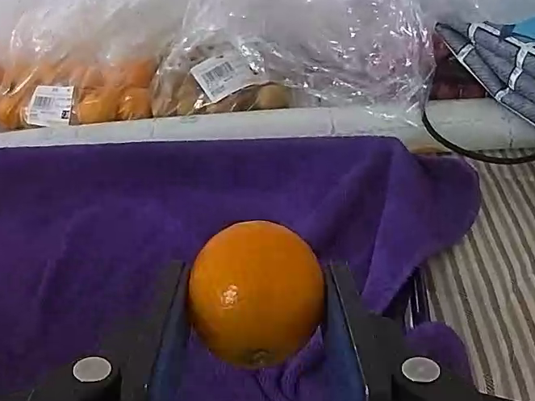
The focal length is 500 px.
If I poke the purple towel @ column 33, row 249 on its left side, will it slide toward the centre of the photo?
yes
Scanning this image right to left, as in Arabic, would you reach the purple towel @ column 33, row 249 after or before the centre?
after
